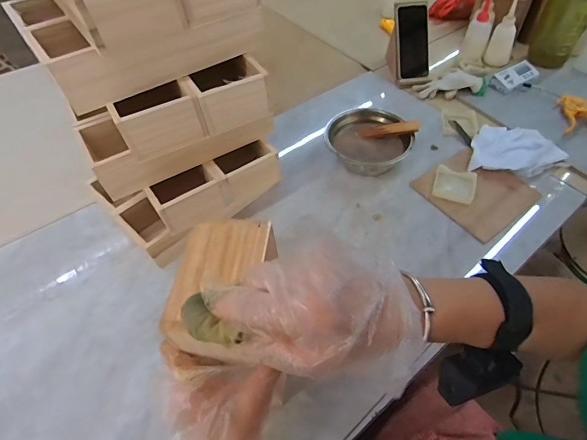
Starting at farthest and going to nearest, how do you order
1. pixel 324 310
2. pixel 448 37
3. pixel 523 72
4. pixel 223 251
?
pixel 448 37 → pixel 523 72 → pixel 223 251 → pixel 324 310

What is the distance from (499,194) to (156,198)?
61.1 centimetres

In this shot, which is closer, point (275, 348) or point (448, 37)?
point (275, 348)

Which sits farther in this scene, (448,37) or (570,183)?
(448,37)

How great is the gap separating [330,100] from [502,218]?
1.653ft

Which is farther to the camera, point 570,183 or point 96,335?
point 570,183

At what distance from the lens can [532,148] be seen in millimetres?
719

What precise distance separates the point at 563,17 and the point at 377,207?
761 millimetres

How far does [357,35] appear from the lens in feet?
3.523

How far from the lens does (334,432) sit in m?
0.448

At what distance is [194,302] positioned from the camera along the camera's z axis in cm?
25.2

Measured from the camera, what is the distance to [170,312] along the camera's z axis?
26.7 cm

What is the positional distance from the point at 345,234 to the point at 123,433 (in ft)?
1.375

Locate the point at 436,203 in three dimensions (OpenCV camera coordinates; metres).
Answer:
(0.271, -0.030, 0.665)

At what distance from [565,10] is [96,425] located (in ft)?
4.232

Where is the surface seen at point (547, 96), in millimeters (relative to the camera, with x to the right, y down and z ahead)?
(638, -311, 852)

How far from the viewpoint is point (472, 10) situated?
1.062 meters

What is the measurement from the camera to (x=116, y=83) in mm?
452

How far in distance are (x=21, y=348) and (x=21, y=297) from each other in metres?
0.092

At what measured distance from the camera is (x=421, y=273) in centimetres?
60.2

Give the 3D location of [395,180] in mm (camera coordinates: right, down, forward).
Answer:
(206, -79, 714)

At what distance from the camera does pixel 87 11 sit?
1.246ft

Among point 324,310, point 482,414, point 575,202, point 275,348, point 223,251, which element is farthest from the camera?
point 575,202
